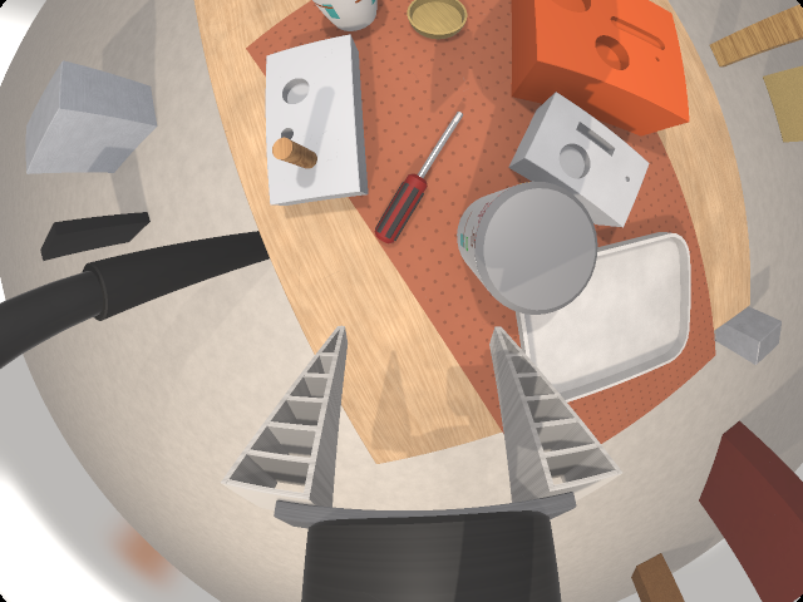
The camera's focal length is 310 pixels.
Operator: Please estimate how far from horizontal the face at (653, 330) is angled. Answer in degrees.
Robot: ~0°
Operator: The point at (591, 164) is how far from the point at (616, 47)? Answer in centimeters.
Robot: ~10.8 cm
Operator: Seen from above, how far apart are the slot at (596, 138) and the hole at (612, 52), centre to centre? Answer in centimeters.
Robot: ~7.0 cm
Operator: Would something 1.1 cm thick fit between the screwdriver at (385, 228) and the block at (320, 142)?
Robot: Yes
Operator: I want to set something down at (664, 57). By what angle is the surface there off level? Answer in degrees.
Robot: ~1°
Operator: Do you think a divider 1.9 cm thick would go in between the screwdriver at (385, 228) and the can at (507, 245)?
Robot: Yes
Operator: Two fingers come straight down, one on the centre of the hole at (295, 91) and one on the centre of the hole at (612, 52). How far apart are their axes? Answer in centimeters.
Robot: ~24.9 cm
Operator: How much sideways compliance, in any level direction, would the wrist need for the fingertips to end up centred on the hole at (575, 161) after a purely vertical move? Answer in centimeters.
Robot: ~15.3 cm
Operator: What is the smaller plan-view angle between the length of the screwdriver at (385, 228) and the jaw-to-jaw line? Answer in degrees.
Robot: ~60°
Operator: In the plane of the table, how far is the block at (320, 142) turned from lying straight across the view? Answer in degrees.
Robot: ~86°
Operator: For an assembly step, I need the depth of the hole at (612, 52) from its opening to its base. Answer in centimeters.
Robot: ~1.4 cm
